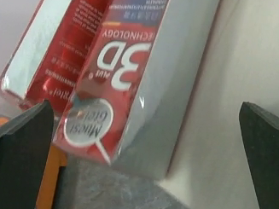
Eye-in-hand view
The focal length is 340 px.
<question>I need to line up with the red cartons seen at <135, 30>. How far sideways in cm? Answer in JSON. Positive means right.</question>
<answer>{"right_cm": -0.6}</answer>
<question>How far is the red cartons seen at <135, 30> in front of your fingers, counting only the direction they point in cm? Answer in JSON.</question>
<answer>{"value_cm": 5.2}</answer>
